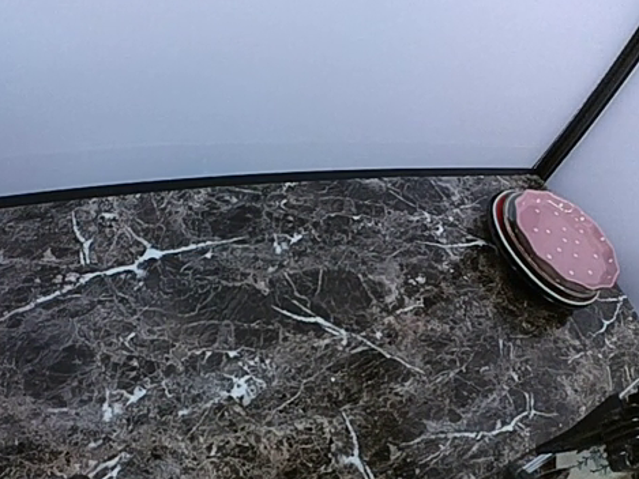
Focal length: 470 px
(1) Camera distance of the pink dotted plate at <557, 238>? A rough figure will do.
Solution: around 25 in
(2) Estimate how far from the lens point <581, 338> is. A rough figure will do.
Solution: around 23 in
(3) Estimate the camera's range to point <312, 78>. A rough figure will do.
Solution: around 20 in
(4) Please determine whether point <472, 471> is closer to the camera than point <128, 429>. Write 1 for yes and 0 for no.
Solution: 0
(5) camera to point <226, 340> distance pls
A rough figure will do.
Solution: around 16 in
